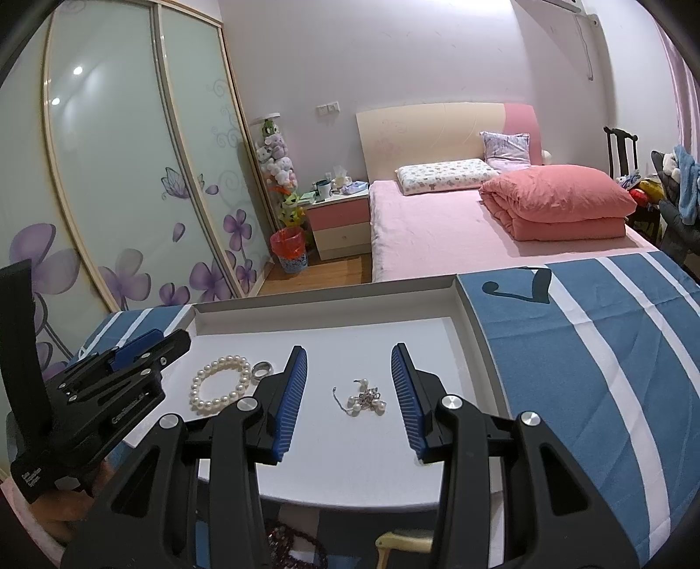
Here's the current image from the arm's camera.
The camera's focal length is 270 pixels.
I need to know which of point x=240, y=278 and point x=467, y=198 is farther from the camera. Tell me briefly.
Answer:
For point x=240, y=278 versus point x=467, y=198, the deeper object is point x=240, y=278.
What's the range from the camera to point x=184, y=88? Round it. Tell me briefly.
Answer:
In camera coordinates, point x=184, y=88 has a depth of 4 feet.
Guess how far point x=331, y=269 is from the lens. Round it. Tell me briefly.
Answer:
Point x=331, y=269 lies at roughly 6 feet from the camera.
Please report the distance between the lens and point x=502, y=284. Round it. Tell me briefly.
Answer:
Point x=502, y=284 appears at a camera distance of 1 foot.
